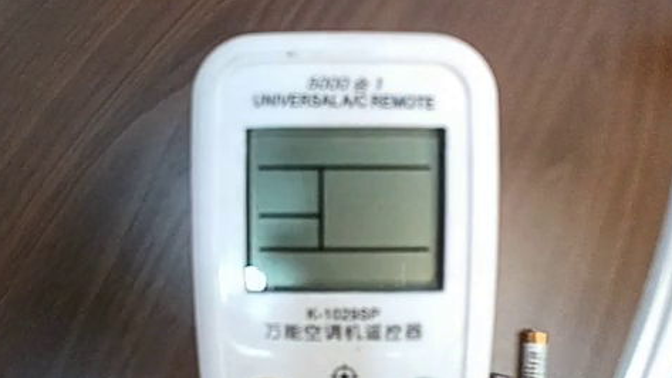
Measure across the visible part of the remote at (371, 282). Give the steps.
Actual span ≈ 4.7 cm
Endpoints: (195, 282), (495, 282)
Span in the image = 495 − 195 = 300 px
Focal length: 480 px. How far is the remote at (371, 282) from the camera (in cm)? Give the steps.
Depth = focal length × actual span / span in the image = 480 × 4.7 / 300 = 7.5 cm
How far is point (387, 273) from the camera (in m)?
0.07
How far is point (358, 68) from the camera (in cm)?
7.0
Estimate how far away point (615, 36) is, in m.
0.28
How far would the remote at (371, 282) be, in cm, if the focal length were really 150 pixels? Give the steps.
Depth = focal length × actual span / span in the image = 150 × 4.7 / 300 = 2.4 cm
